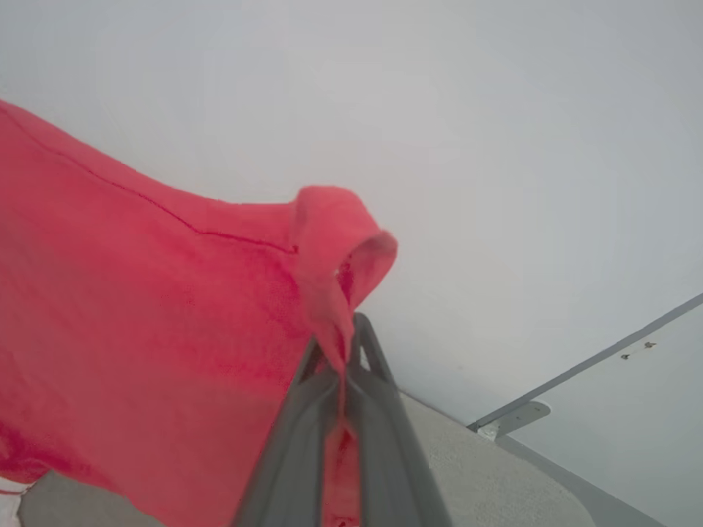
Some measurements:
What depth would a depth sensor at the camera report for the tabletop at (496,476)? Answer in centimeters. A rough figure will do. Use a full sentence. The distance between the lens and the tabletop at (496,476) is 44 centimetres.
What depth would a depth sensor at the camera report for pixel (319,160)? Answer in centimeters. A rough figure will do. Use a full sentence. The distance between the lens and pixel (319,160) is 42 centimetres.
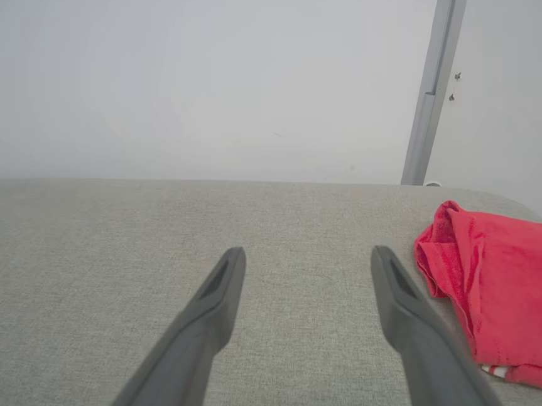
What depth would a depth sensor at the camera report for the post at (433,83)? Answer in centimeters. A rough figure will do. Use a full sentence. The distance between the lens and the post at (433,83) is 58 centimetres.
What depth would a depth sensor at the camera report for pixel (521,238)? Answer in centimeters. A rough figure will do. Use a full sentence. The distance between the lens and pixel (521,238) is 26 centimetres.
